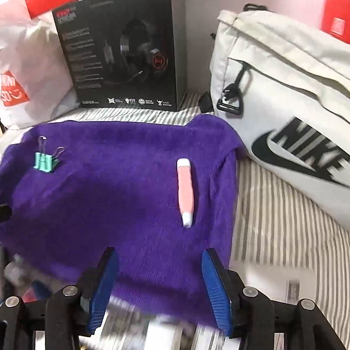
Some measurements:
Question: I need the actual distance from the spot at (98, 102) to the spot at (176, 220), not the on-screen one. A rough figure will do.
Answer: About 30 cm apart.

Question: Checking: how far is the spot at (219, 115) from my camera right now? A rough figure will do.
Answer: It's roughly 26 cm from the lens.

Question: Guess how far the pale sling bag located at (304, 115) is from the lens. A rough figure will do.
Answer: Roughly 18 cm from the viewpoint.

